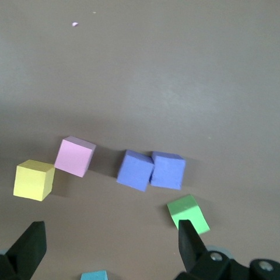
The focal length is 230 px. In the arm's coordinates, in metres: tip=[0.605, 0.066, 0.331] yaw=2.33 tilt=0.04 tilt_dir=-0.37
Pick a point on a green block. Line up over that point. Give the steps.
Green block: pixel (188, 212)
Going straight down, the gripper lands at: (126, 147)
Offset right in the picture ≈ 0.124 m
Offset up in the picture ≈ -0.124 m
Picture right, in the arm's axes = (cos(yaw), sin(yaw)) = (cos(2.33), sin(2.33)) = (-0.688, 0.725)
Picture up, in the arm's axes = (-sin(yaw), cos(yaw)) = (-0.725, -0.688)
Move = offset right · picture right + offset up · picture up = 0.124 · (-0.688, 0.725) + (-0.124) · (-0.725, -0.688) = (0.005, 0.175) m
Goal = tip + move = (0.605, 0.066) + (0.005, 0.175) = (0.610, 0.241) m
Length of the move = √(0.005² + 0.175²) = 0.175 m
Lined up to begin with (within 0.02 m)? 0.175 ≥ 0.02, so no
